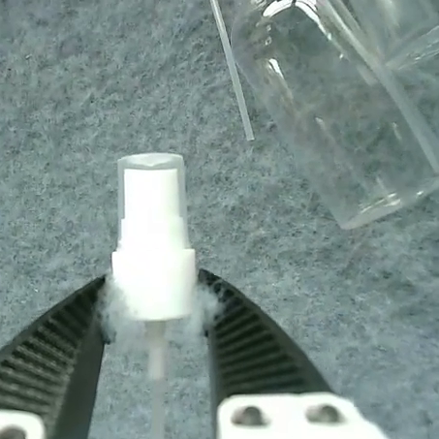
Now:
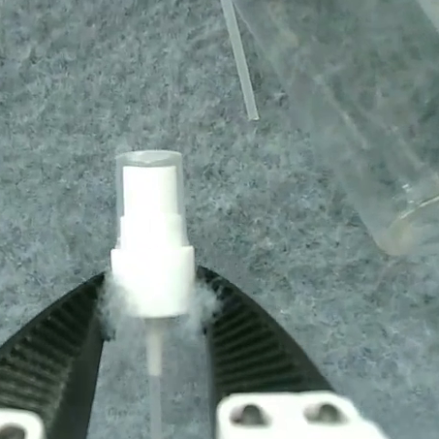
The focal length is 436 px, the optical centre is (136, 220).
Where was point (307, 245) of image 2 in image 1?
[292, 234]
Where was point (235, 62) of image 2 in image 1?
[237, 102]
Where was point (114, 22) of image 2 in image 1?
[152, 75]
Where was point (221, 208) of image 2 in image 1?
[226, 206]
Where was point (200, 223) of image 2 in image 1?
[210, 217]
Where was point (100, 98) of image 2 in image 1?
[139, 127]
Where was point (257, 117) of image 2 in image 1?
[253, 138]
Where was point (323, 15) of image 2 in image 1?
[300, 69]
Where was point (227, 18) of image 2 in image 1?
[230, 71]
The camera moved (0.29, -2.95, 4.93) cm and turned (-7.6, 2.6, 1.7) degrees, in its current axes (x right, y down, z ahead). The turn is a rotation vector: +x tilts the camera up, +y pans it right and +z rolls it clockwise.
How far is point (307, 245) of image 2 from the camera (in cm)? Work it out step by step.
Same point in image 1: (292, 234)
Lens distortion: small
Without the rotation = (292, 234) rotated by (7.6, -2.6, -1.7) degrees = (270, 172)
Shift in y = 172 - 245 = -73 px
Pixels from centre = 172 - 220 = -48 px
Depth = (focal length × move down - pixels from centre × move ahead) / shift = (436 × (-2.95) - (-48) × 4.93) / (-73) = (-1286.2 - (-236.64)) / (-73) = -1049.56 / (-73) = 14.4 cm
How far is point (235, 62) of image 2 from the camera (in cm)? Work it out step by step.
Same point in image 1: (237, 102)
Lens distortion: small
Without the rotation = (237, 102) rotated by (7.6, -2.6, -1.7) degrees = (216, 36)
Shift in y = 36 - 62 = -26 px
Pixels from centre = 36 - 220 = -184 px
Depth = (focal length × move down - pixels from centre × move ahead) / shift = (436 × (-2.95) - (-184) × 4.93) / (-26) = (-1286.2 - (-907.12)) / (-26) = -379.08 / (-26) = 14.6 cm
